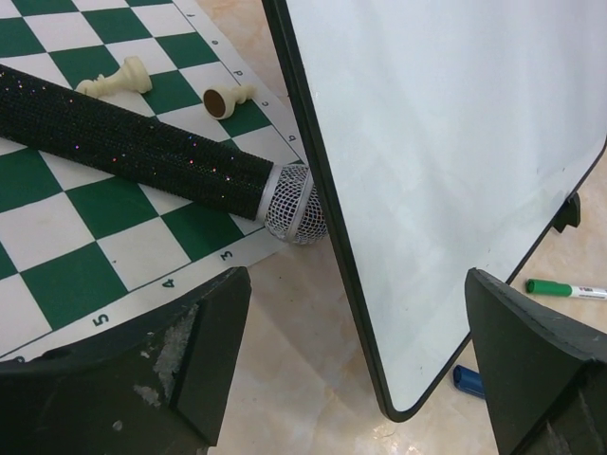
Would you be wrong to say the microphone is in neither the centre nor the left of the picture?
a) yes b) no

a)

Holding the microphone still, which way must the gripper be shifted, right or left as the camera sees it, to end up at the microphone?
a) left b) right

a)

